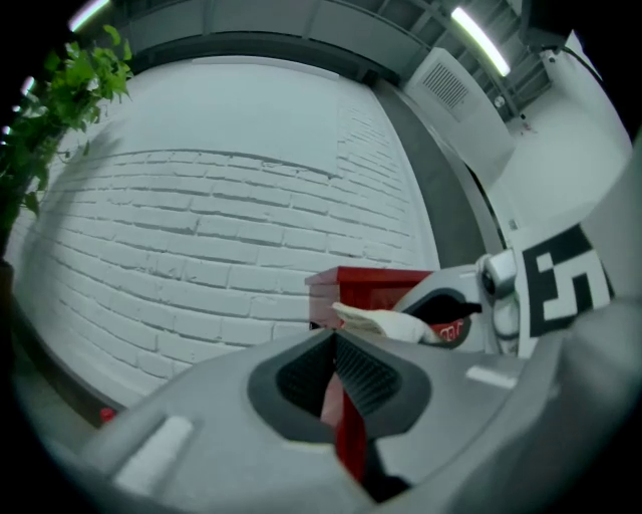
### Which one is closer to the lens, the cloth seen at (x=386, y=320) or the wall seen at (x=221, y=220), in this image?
The nearer one is the cloth.

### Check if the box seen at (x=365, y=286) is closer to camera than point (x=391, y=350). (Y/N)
N.

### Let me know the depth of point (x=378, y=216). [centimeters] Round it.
I'd say 55 centimeters.

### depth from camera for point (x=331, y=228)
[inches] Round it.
Somewhere near 18 inches.

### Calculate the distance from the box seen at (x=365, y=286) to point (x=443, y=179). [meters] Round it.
~0.72 meters

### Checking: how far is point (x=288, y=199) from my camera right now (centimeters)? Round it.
Around 44 centimeters.

